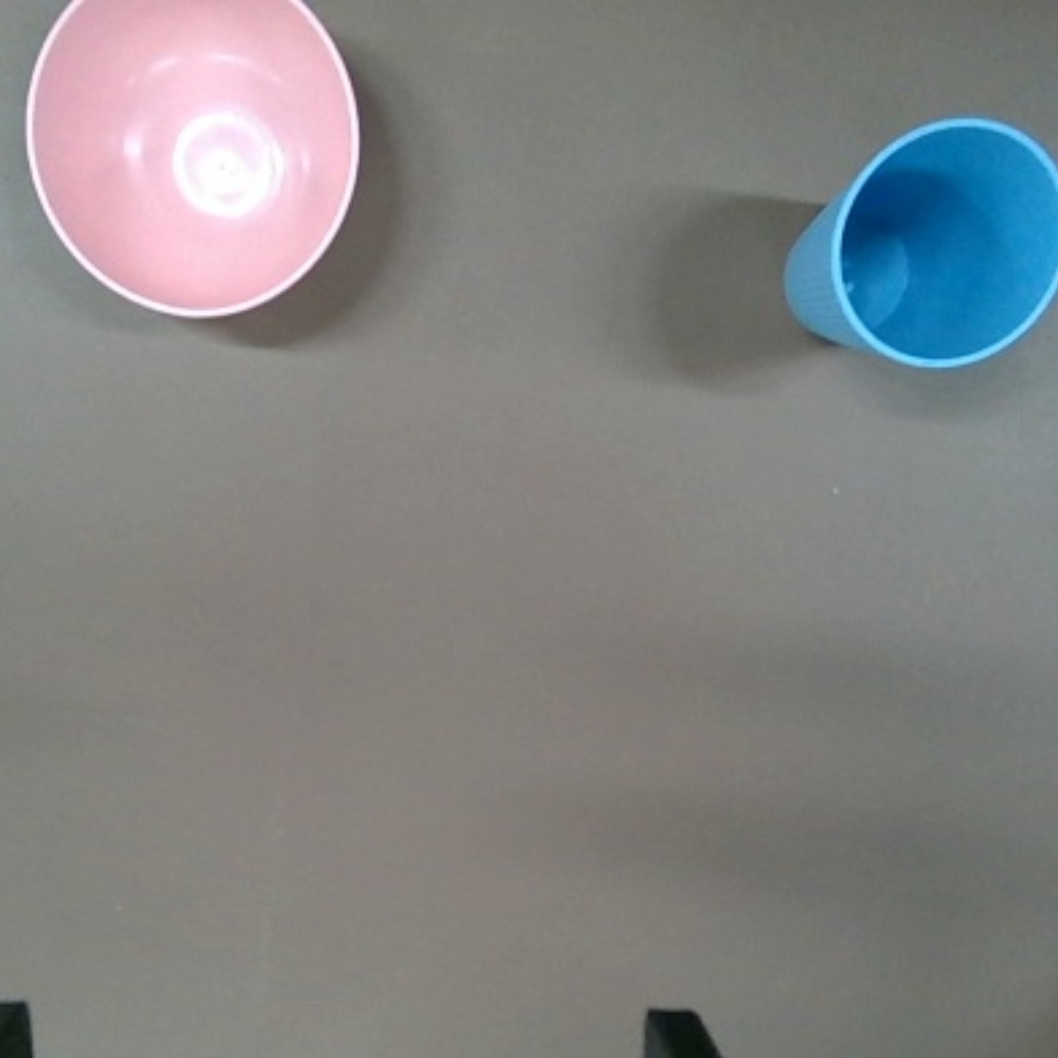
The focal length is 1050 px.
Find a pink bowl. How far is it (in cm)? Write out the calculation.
Position in the image: (190, 122)
Endpoints: (31, 157), (357, 157)
Size in pixels = 357 - 31 = 326 px
True size: about 13.4 cm
Distance from the camera = focal length * true size / size in pixels = 1050 * 13.4 / 326 = 43.2 cm
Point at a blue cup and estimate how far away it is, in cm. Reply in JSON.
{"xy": [929, 268], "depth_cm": 44.4}
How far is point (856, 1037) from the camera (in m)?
0.561
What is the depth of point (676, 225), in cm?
46.7
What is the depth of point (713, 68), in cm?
45.0
